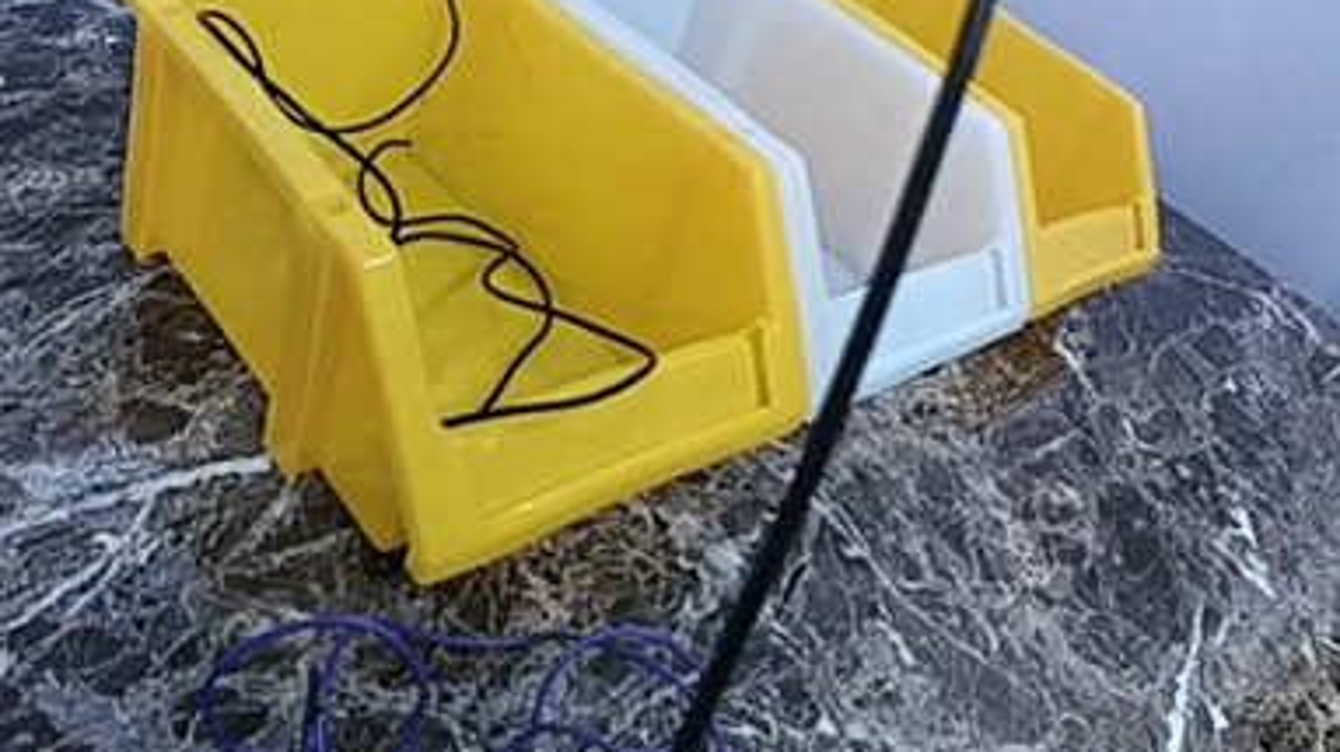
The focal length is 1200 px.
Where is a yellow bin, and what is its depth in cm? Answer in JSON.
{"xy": [635, 201], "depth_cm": 31.9}
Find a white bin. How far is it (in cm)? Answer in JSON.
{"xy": [694, 8], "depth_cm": 42.6}
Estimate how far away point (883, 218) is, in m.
0.399
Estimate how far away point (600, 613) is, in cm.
27.5
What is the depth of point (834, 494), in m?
0.327
